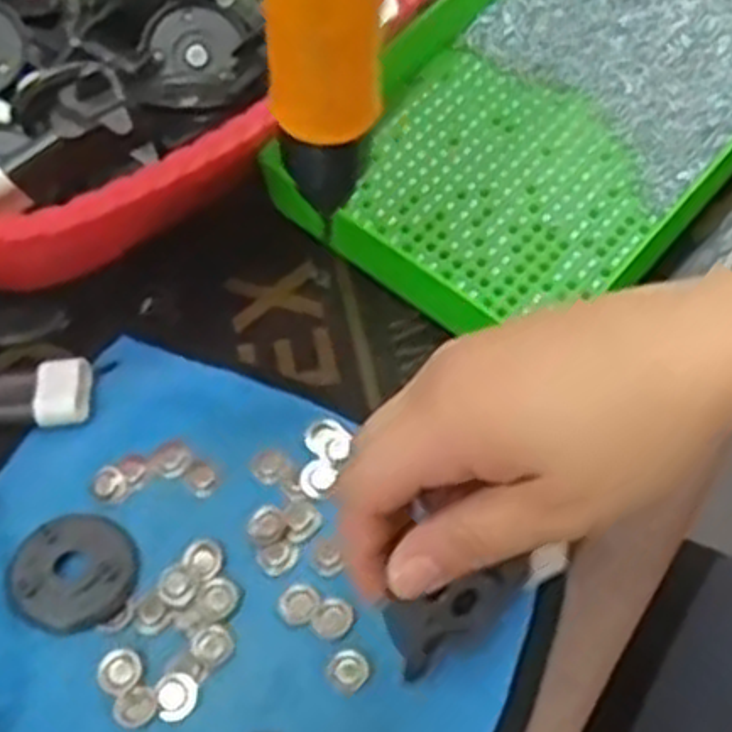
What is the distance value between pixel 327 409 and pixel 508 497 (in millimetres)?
134

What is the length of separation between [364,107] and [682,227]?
184 millimetres

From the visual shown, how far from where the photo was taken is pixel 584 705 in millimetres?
358

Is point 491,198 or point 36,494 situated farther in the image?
point 491,198

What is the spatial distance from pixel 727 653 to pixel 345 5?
44.3 cm

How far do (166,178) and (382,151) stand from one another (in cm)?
12.8

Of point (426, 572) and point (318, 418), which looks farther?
point (318, 418)

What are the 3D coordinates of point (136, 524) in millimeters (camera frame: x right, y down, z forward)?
(-81, 56, 407)

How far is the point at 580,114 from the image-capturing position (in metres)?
0.477

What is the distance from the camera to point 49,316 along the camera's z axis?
0.457 metres

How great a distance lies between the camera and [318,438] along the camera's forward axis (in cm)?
41.5

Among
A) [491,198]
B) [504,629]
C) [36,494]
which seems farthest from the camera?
[491,198]

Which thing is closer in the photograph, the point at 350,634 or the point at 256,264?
the point at 350,634

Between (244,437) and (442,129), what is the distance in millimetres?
164

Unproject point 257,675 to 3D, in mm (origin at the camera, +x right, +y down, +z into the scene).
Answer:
(-35, 102, 375)

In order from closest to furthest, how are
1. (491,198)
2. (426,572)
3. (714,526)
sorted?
(426,572) → (491,198) → (714,526)

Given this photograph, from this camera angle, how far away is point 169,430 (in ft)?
1.385

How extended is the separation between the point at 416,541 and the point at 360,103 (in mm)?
128

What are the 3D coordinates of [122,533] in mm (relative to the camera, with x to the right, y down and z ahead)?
(-86, 59, 405)

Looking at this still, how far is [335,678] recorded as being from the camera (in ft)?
1.213

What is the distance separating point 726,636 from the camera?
1.962ft

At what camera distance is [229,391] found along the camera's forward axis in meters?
0.426

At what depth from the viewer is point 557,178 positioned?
462 millimetres
